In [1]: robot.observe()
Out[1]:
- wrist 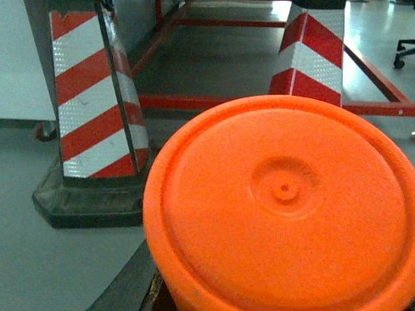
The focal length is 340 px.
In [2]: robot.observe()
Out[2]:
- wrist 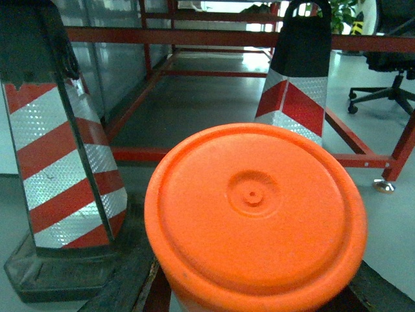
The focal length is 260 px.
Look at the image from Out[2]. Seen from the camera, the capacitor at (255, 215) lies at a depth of 2.5 inches.
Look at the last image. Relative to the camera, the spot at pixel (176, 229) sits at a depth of 2.4 inches.
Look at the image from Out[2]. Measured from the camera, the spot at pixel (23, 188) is 22.6 inches away.
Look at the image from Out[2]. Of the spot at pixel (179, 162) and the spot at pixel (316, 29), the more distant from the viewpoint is the spot at pixel (316, 29).
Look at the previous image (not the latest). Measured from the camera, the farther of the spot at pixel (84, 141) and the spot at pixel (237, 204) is the spot at pixel (84, 141).
